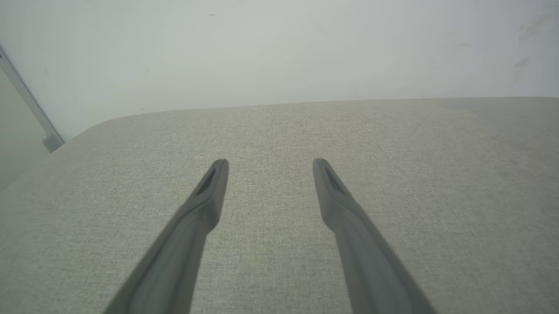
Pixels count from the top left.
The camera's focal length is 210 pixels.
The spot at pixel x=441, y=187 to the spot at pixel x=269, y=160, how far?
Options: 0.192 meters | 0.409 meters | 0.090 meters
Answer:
0.192 meters
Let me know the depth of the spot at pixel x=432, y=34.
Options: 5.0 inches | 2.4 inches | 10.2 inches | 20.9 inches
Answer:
20.9 inches
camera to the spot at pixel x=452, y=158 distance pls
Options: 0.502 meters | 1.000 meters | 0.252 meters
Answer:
0.252 meters
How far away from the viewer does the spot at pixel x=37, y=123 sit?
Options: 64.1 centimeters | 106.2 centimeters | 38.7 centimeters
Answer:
64.1 centimeters
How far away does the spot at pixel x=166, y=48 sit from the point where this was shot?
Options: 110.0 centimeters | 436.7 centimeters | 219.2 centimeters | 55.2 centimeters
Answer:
55.2 centimeters
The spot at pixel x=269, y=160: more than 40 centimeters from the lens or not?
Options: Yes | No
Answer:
No
